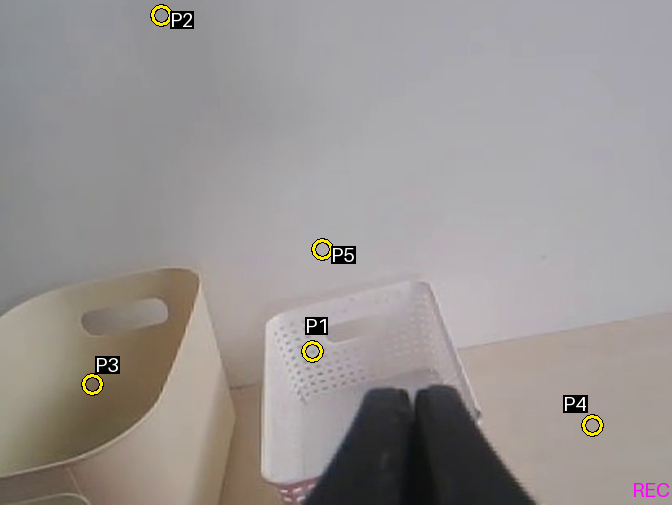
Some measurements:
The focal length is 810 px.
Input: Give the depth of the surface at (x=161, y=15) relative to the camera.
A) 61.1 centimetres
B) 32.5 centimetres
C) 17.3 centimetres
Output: A) 61.1 centimetres
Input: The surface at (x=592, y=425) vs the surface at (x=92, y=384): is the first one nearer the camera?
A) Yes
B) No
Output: A) Yes
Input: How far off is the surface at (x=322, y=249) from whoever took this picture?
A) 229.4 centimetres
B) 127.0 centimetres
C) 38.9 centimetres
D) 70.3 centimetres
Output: D) 70.3 centimetres
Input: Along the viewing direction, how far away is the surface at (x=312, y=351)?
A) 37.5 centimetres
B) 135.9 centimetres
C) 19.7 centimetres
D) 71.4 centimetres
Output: D) 71.4 centimetres
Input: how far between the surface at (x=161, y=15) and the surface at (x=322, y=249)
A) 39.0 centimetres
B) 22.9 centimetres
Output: B) 22.9 centimetres
